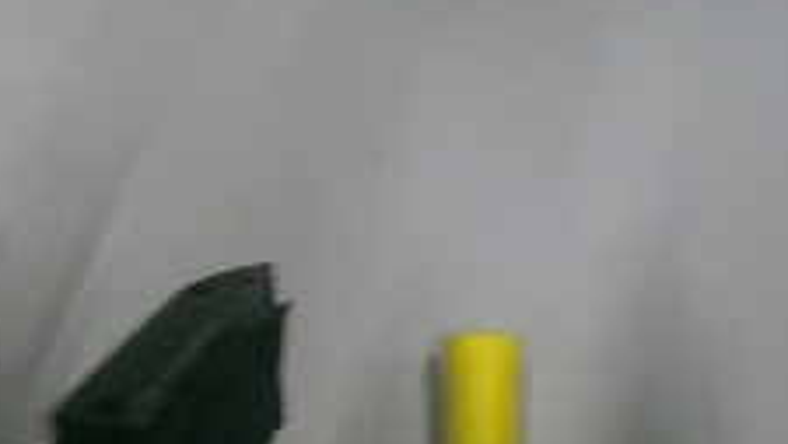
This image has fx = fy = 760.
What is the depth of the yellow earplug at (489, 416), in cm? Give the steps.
Real size ≈ 1.1 cm
Opposite edges: (446, 416), (516, 416)
Apparent size = 516 − 446 = 70 px
Distance from the camera = focal length × real size ÷ apparent size = 760 × 1.1 ÷ 70 = 11.9 cm
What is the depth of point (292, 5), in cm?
16.4
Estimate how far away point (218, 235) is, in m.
0.139
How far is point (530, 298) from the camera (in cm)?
13.9
